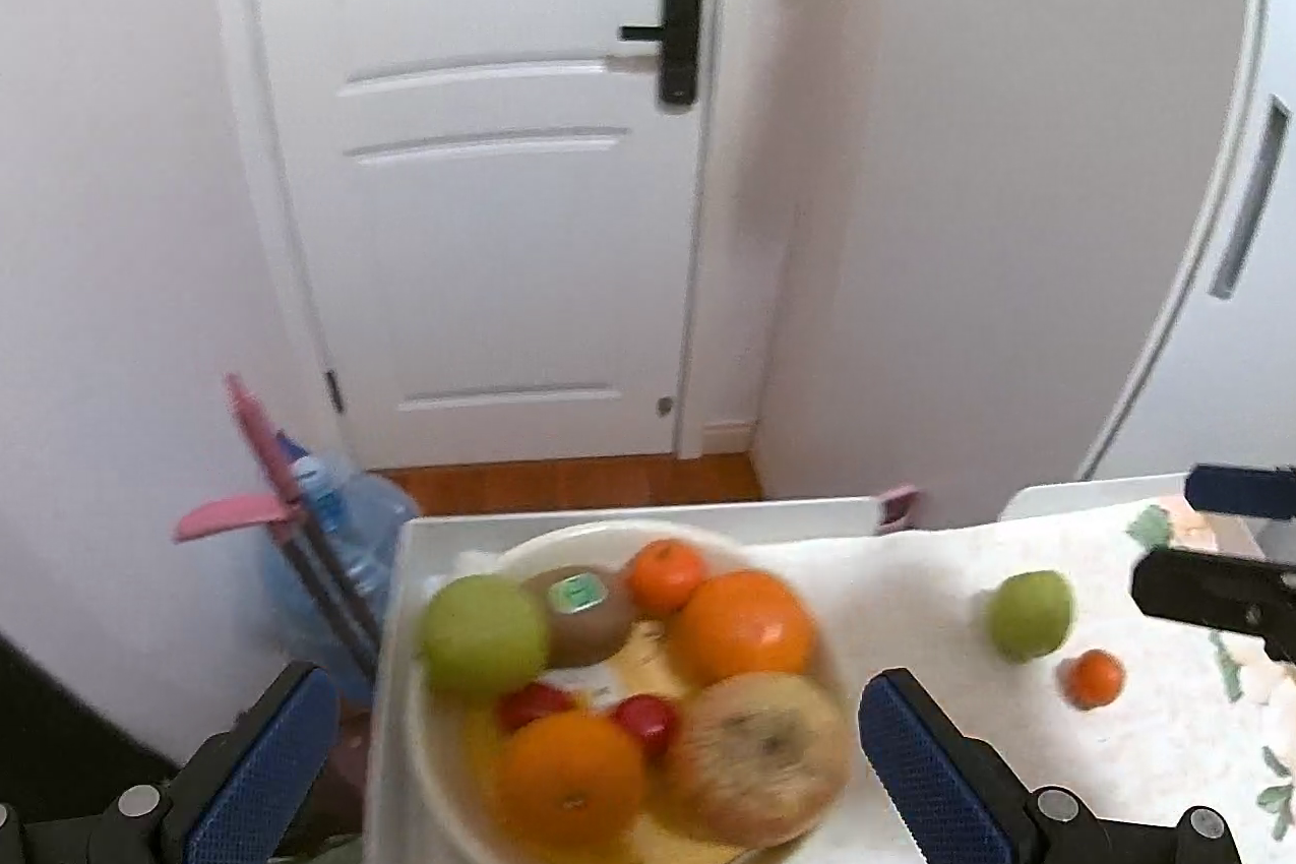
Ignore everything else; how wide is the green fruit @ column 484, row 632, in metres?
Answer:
0.051 meters
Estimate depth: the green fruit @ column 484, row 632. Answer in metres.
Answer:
0.233 meters
